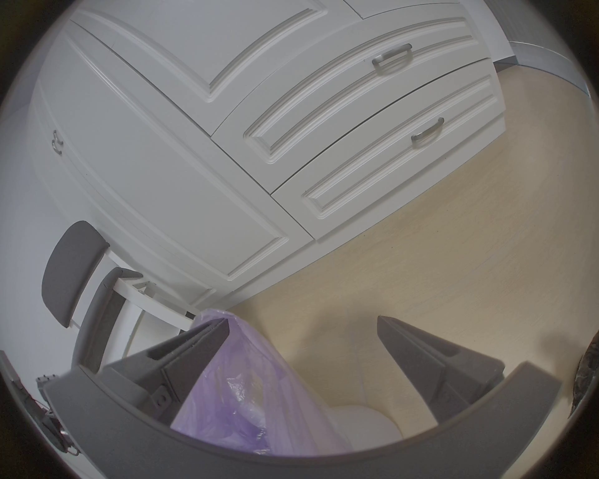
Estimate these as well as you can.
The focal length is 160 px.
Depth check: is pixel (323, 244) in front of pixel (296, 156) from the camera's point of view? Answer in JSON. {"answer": false}
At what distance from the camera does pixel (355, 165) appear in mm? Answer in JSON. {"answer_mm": 333}
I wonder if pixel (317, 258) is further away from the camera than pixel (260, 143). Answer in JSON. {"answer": true}
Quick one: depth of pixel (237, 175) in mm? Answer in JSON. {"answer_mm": 333}
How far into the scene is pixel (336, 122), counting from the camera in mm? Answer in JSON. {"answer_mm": 273}
